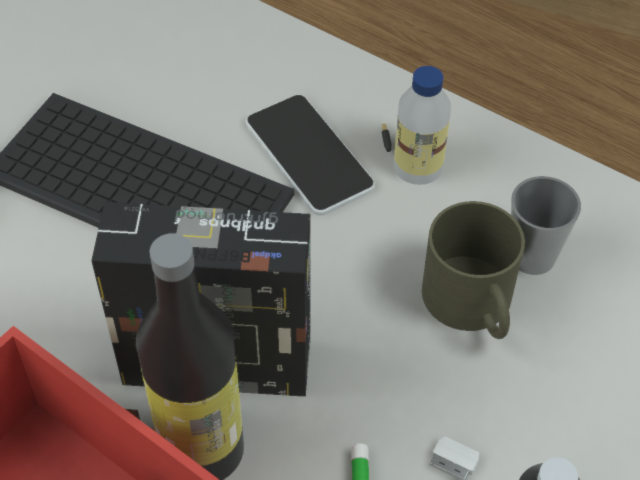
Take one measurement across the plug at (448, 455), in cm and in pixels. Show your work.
True size ≈ 4.0 cm
Edges: (434, 449), (474, 468)
Size in pixels = √((474 − 434)² + (468 − 449)²) = 44 px
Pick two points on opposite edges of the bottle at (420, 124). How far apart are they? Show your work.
True size ≈ 5.1 cm
Edges: (397, 122), (448, 127)
Size in pixels = √((448 − 397)² + (127 − 122)²) = 51 px
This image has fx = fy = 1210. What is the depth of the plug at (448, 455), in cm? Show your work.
Distance from the camera = focal length × true size ÷ size in pixels = 1210 × 4.0 ÷ 44 = 110.0 cm
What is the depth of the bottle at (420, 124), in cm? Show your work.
Distance from the camera = focal length × true size ÷ size in pixels = 1210 × 5.1 ÷ 51 = 121.0 cm
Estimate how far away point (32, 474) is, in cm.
106.9
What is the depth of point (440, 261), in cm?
110.4
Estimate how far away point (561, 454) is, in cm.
108.7
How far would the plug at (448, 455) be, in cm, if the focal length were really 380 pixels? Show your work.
Distance from the camera = focal length × true size ÷ size in pixels = 380 × 4.0 ÷ 44 = 34.5 cm
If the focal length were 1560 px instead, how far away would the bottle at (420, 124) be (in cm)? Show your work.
Distance from the camera = focal length × true size ÷ size in pixels = 1560 × 5.1 ÷ 51 = 156.0 cm
